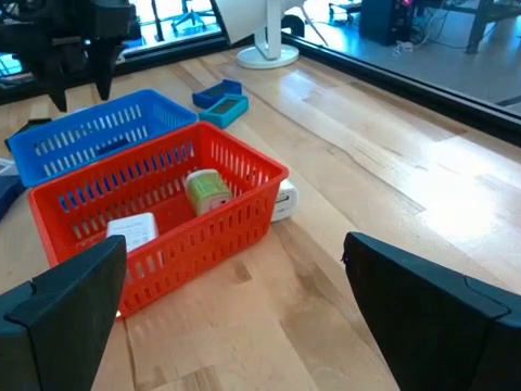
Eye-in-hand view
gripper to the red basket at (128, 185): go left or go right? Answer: Left.
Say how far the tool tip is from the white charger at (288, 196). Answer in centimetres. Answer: 17.0 cm.
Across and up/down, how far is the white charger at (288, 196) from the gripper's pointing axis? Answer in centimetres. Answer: Right: 4.8 cm; down: 4.0 cm.
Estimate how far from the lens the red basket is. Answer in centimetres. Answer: 29.7 cm.
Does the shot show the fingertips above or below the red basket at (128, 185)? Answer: Below.
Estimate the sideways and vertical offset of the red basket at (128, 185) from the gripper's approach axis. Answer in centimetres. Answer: Left: 7.9 cm; down: 4.1 cm.
